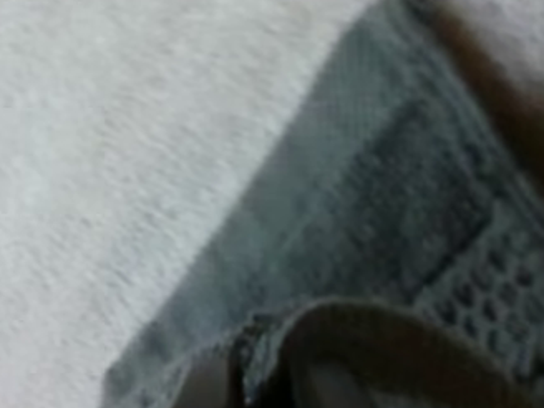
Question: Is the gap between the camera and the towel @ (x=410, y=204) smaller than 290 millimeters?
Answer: yep

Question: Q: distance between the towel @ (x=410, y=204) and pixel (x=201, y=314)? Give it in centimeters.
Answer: It's about 8 centimeters.

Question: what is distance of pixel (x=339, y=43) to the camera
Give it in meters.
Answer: Looks like 0.20 meters.

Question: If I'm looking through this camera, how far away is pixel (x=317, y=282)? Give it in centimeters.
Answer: Somewhere near 23 centimeters.

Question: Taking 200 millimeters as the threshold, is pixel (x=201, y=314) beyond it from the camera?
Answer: yep

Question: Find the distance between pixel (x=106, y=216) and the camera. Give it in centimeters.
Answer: 29 centimeters, roughly.

